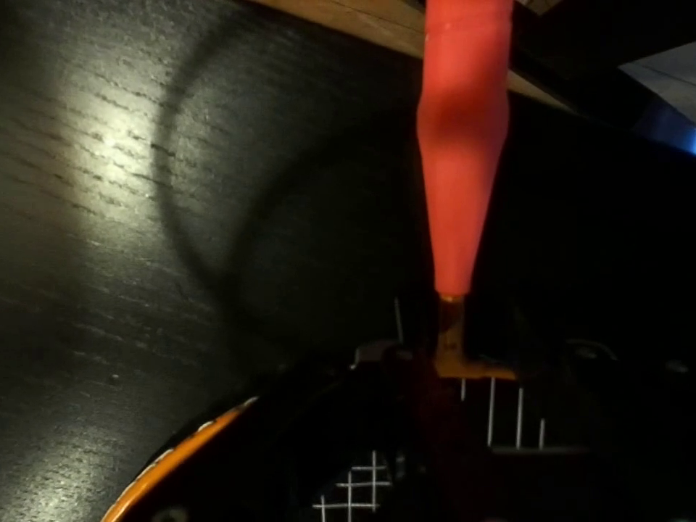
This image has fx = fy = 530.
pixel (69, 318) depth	19.0 centimeters.
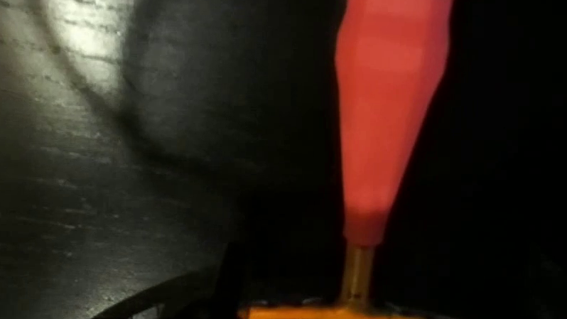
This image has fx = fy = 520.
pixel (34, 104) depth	15.7 centimeters.
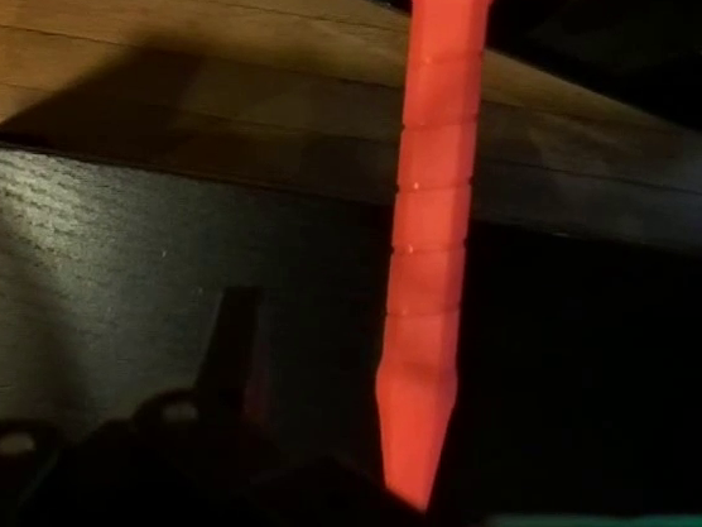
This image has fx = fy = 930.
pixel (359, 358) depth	32.2 centimeters.
